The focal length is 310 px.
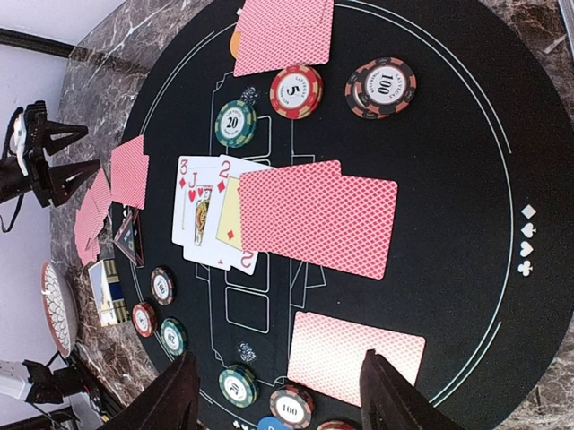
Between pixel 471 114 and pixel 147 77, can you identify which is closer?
pixel 471 114

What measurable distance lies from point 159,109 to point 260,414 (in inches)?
13.17

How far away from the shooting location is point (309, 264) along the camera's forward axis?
0.707ft

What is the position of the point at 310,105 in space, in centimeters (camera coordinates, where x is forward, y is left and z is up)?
(20.2, -2.2, 7.6)

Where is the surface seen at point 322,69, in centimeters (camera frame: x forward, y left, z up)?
(20.6, -3.2, 10.7)

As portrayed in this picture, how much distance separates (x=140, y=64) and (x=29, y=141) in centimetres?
17.6

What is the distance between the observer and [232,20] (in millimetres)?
255

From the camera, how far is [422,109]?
0.555 ft

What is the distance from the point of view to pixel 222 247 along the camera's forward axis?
0.26 m

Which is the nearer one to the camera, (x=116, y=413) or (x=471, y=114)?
(x=471, y=114)

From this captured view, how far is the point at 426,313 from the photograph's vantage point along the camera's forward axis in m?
0.17

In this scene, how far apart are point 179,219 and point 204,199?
0.04 m

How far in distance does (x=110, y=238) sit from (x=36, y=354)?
0.56 m

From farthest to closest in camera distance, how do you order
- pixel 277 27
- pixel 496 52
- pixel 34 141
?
pixel 34 141
pixel 277 27
pixel 496 52

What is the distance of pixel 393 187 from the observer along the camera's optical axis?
182mm

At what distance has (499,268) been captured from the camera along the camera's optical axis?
146 millimetres

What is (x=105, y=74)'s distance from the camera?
0.42 m
